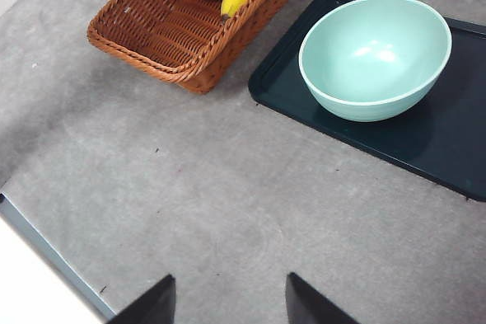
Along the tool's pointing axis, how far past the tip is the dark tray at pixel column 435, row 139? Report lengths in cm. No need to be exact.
21
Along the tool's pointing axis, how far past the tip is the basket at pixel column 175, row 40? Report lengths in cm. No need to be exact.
41
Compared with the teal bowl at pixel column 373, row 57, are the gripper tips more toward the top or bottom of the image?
bottom
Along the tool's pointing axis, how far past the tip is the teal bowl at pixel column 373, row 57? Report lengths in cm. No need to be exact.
29
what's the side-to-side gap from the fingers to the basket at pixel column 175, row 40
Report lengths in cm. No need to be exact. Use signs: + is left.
7
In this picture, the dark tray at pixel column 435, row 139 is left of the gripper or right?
right
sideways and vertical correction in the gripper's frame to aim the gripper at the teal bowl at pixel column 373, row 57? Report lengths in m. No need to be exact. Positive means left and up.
[-0.14, 0.07]
